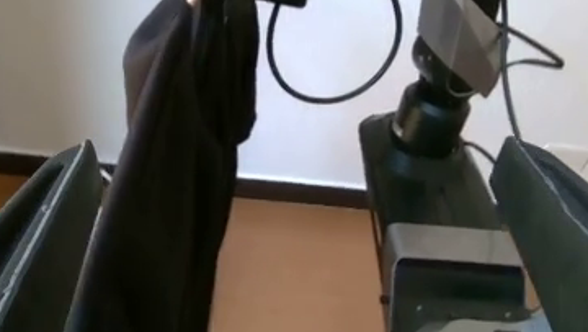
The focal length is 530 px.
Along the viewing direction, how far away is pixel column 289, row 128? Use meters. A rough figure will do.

In camera coordinates, pixel column 289, row 128 has a depth of 1.7 m.

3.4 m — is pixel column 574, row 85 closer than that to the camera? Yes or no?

Yes

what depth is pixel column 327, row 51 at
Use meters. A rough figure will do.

The estimated depth of pixel column 327, row 51 from the camera is 1.5 m.

